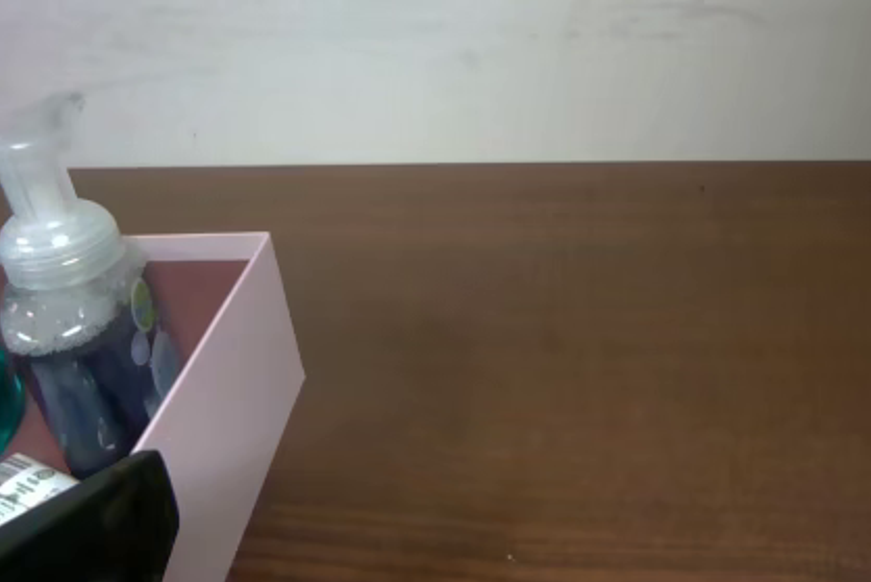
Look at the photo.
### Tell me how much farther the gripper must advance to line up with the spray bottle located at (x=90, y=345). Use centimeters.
15.1 cm

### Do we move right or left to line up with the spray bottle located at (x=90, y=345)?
left

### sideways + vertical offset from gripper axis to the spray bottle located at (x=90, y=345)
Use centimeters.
left by 16.2 cm, then down by 7.7 cm

